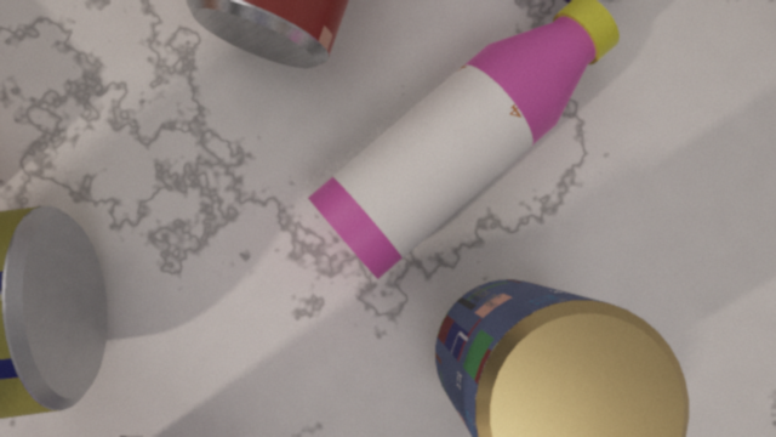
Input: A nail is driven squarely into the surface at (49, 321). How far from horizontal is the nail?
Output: 0 deg.
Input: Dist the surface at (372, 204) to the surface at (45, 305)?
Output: 13.4 cm.
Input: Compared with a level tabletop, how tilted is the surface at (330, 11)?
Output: 64 deg.
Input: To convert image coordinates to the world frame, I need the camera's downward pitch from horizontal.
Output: 86 deg.
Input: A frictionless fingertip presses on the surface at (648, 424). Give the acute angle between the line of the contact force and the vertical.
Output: 0 deg.
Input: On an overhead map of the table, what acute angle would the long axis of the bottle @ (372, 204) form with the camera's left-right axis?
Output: 41 deg.
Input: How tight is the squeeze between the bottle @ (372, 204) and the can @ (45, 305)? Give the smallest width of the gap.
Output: 10.3 cm.
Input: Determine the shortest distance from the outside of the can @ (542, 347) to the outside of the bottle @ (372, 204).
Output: 3.5 cm.
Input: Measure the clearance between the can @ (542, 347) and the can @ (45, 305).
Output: 15.5 cm.
